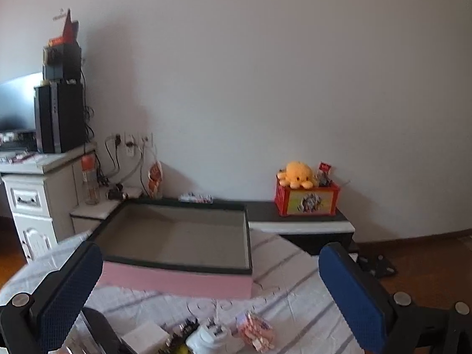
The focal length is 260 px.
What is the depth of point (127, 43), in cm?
133.0
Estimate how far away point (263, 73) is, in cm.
134.2
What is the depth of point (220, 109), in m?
1.407
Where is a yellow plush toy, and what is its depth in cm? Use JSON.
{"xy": [296, 176], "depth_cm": 127.7}
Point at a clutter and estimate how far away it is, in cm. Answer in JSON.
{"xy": [212, 343], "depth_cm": 23.5}
